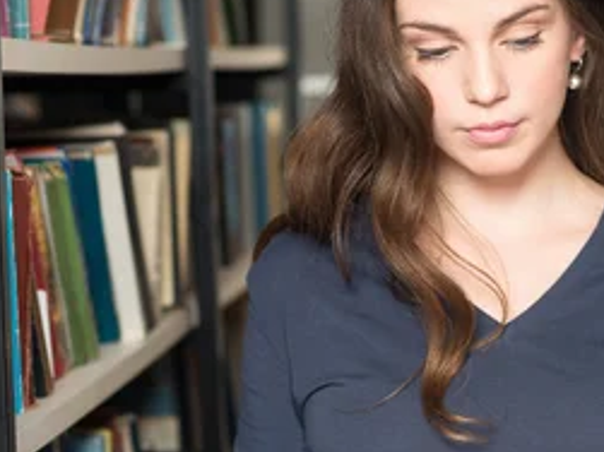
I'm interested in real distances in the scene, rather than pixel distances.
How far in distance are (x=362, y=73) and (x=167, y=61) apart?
109 cm

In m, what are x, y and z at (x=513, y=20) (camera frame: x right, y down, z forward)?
(0.19, -0.19, 1.64)

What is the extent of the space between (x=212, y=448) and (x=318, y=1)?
2222 mm

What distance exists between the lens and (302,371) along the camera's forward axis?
1.67 m

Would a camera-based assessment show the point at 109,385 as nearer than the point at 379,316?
No

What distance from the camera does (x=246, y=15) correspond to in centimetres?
383

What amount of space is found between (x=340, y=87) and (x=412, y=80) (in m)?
0.11

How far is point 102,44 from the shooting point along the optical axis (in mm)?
2405

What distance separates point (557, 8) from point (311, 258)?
0.33 metres

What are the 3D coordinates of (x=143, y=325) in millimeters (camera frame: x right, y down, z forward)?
(-213, 135, 2462)

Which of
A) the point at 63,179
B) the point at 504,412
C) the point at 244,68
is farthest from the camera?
the point at 244,68

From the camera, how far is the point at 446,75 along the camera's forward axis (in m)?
1.66

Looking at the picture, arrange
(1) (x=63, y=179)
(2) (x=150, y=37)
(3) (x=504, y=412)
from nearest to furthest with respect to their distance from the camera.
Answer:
1. (3) (x=504, y=412)
2. (1) (x=63, y=179)
3. (2) (x=150, y=37)

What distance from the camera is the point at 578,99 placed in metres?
1.79

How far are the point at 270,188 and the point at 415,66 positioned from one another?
79.0 inches

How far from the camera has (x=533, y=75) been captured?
1.65 m

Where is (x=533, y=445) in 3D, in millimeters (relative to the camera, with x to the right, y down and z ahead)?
(205, 196, 1592)

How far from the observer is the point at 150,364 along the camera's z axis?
2643mm

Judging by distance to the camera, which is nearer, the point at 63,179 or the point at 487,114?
the point at 487,114

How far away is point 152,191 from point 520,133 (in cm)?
100

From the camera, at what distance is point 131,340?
8.00 feet

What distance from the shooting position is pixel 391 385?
64.6 inches

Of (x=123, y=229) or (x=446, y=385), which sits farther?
(x=123, y=229)
